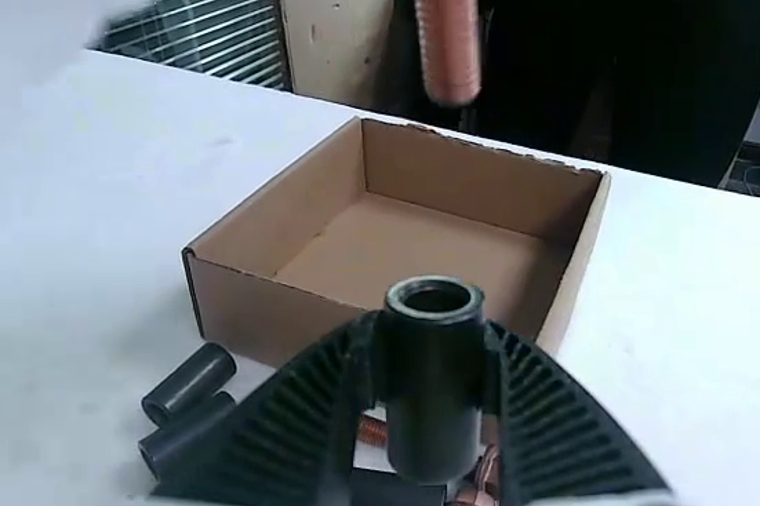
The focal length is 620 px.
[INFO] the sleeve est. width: 20 millimeters.
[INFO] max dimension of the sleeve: 43 millimeters.
